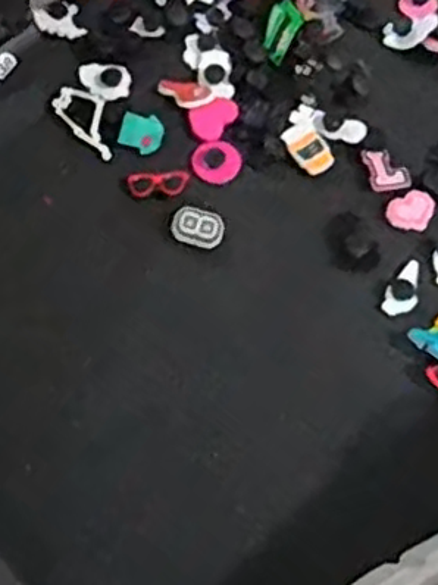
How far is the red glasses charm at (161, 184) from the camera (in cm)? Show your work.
Edges: (124, 184), (189, 180)
Actual size ≈ 3.4 cm
Size in pixels = √((189 - 124)² + (184 - 180)²) = 65 px
Focal length ≈ 820 px
Depth = focal length × actual size / size in pixels = 820 × 3.4 / 65 = 42.9 cm
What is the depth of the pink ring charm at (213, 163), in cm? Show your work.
Edges: (190, 163), (242, 163)
Actual size ≈ 2.8 cm
Size in pixels = 242 - 190 = 52 px
Depth = focal length × actual size / size in pixels = 820 × 2.8 / 52 = 44.2 cm
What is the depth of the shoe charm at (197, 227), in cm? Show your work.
Edges: (170, 220), (223, 236)
Actual size ≈ 2.9 cm
Size in pixels = √((223 - 170)² + (236 - 220)²) = 55 px
Depth = focal length × actual size / size in pixels = 820 × 2.9 / 55 = 43.2 cm
